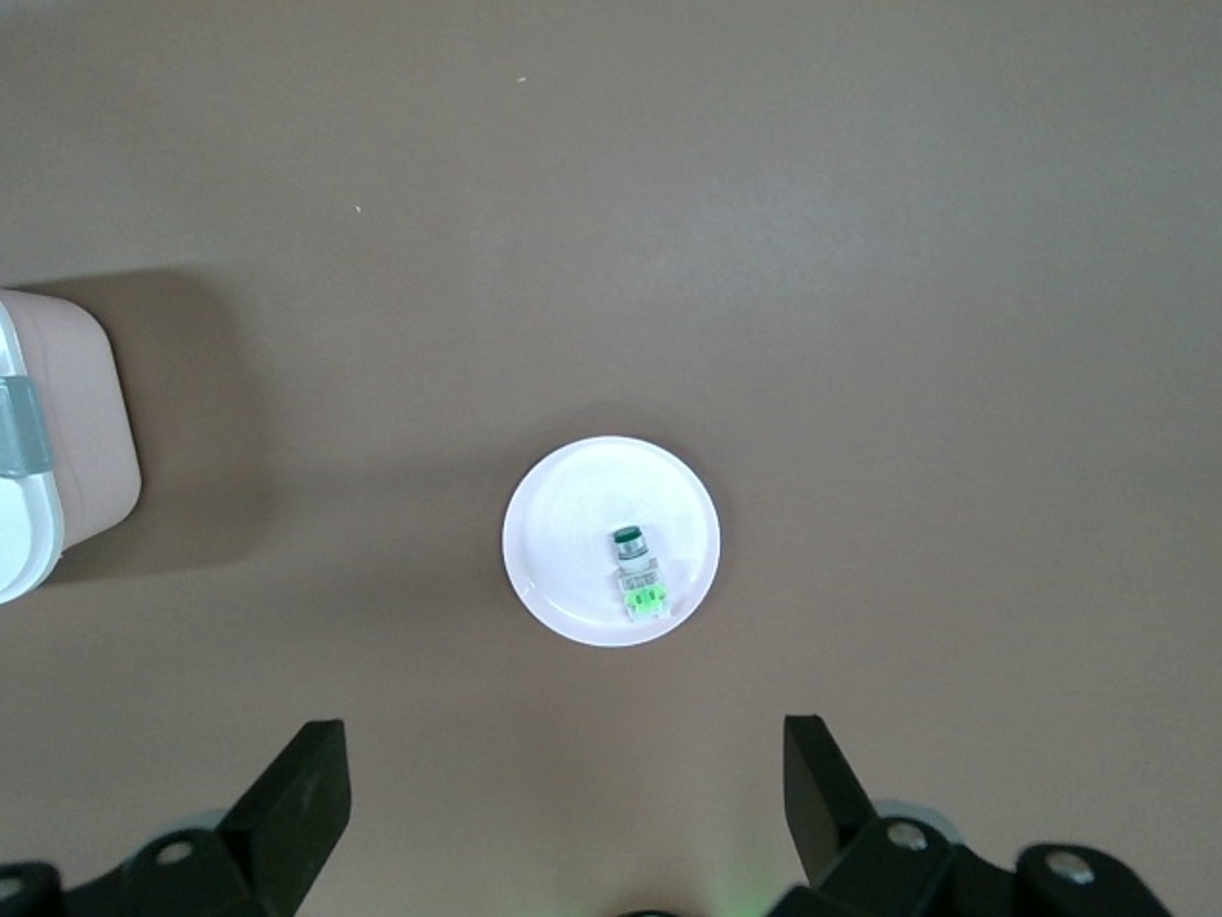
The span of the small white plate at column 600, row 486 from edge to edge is 0.184 metres.
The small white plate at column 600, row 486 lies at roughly 0.631 metres from the camera.
